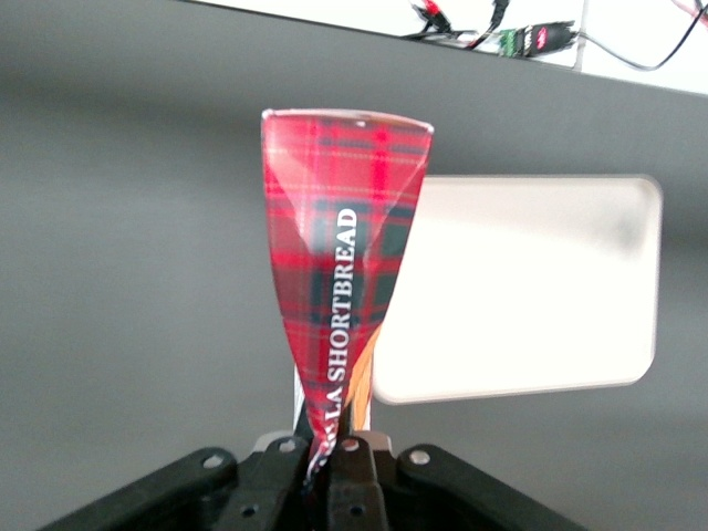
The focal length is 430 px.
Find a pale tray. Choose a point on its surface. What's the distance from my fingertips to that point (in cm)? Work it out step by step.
Where the fingertips would meet: at (325, 408), depth: about 16.3 cm
Pale tray: at (531, 288), depth: about 53.4 cm
Forward = object depth - fingertip depth = 53.4 - 16.3 = 37.1 cm
Right of the fingertips: about 23.0 cm
Down from the fingertips: about -3.1 cm
Distance = sqrt(forward^2 + right^2 + down^2) = sqrt(37.1^2 + 23.0^2 + (-3.1)^2) = 43.8 cm
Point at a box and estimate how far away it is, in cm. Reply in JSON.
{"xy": [341, 266], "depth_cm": 9.7}
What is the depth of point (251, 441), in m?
0.50
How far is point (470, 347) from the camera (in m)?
0.53
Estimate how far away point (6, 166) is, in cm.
42.9
